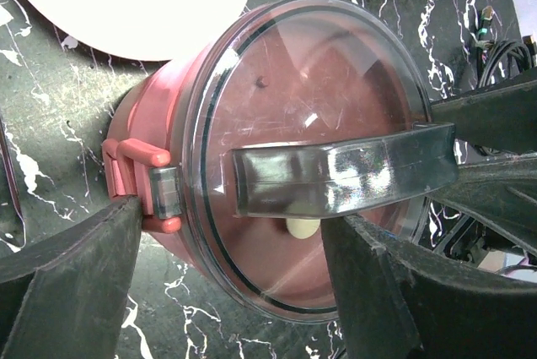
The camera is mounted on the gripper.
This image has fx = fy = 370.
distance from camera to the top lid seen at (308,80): 16.3 cm
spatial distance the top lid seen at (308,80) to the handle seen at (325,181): 6.3 cm
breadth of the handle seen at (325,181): 2.3 cm
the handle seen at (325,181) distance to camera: 11.7 cm
